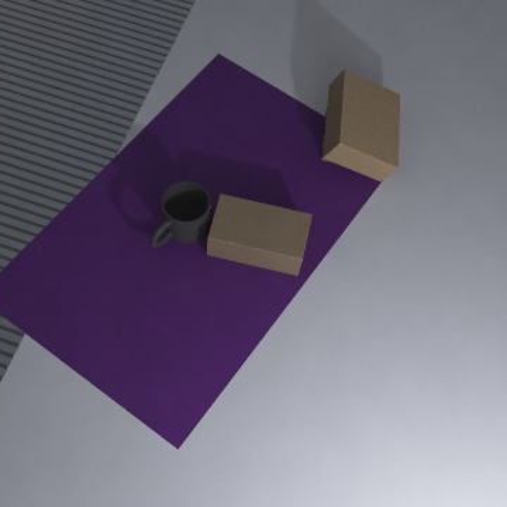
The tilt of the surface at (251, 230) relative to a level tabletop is 0 deg.
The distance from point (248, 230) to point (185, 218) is 11.2 centimeters.
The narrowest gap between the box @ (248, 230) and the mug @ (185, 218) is 0.8 centimeters.
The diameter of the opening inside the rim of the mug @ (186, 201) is 6.6 centimeters.
